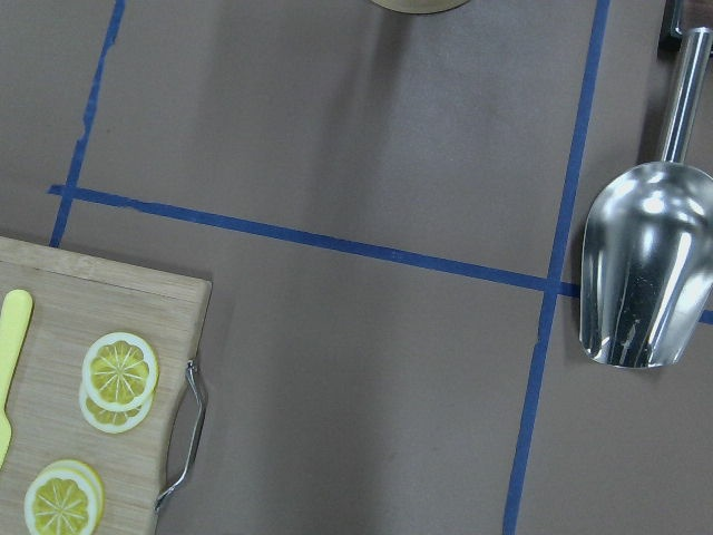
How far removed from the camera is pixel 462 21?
1.375 ft

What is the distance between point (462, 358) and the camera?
15.42 inches

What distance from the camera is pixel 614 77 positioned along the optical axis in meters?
0.40

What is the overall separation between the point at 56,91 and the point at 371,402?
0.37 metres

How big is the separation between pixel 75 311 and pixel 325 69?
278 millimetres

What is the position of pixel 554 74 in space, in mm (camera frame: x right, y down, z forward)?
(156, -152, 408)

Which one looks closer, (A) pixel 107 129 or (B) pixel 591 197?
(B) pixel 591 197

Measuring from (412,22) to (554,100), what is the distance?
5.15 inches

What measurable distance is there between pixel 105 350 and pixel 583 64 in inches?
17.08

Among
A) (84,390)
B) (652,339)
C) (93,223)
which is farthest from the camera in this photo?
(93,223)

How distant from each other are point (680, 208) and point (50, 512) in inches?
19.81

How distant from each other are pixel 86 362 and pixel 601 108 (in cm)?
44.3

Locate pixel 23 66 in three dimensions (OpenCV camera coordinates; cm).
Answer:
(-29.1, -17.4, 44.7)

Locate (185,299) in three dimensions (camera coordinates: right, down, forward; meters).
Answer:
(-0.133, 0.026, 0.398)

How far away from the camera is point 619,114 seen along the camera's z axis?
401 millimetres

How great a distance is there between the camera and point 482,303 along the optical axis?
1.295ft

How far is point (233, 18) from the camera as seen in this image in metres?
0.44

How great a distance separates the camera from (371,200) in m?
0.41

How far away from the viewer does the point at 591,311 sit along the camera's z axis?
37.1 cm

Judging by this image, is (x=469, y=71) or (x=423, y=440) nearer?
(x=423, y=440)

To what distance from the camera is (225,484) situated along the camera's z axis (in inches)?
15.58

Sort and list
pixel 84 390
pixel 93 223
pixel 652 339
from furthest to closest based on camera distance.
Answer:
pixel 93 223, pixel 84 390, pixel 652 339

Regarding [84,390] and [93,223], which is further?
[93,223]
